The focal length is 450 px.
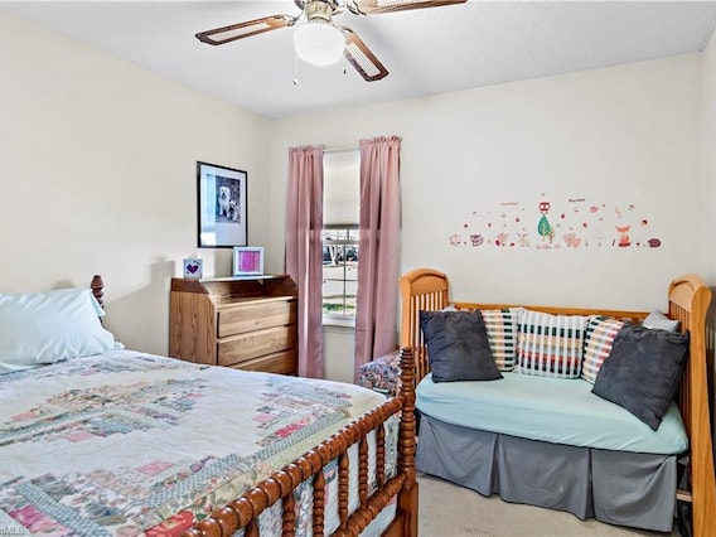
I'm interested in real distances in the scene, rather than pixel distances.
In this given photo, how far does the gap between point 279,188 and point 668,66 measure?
3052mm

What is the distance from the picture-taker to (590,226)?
2.94m

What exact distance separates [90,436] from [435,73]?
2.79m

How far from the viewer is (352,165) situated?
12.5ft

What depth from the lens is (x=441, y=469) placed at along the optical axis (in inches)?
99.8

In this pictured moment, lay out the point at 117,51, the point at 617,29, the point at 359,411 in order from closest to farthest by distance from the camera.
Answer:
the point at 359,411
the point at 617,29
the point at 117,51

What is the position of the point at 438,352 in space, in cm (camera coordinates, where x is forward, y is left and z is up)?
(266, -48, -50)

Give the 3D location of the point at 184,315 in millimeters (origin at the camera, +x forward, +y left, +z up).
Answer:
(3235, 1217, -333)

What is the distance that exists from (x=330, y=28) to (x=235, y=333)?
2.18m

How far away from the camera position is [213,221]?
366 cm

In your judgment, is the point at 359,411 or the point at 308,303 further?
the point at 308,303

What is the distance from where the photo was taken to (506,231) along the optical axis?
3200 mm

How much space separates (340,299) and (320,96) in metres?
1.66

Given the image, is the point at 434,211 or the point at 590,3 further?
the point at 434,211

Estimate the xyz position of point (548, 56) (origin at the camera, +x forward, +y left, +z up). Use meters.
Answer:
(2.73, -1.17, 1.30)

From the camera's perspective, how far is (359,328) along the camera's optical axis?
365cm

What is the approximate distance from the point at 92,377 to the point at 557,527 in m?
2.19

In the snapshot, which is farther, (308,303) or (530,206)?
(308,303)

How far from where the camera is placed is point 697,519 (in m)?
1.87

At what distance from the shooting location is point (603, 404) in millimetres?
2169

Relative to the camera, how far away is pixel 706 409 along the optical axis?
1881mm

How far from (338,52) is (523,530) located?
7.37ft

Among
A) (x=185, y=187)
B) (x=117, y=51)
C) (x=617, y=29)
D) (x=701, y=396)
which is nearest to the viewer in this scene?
(x=701, y=396)
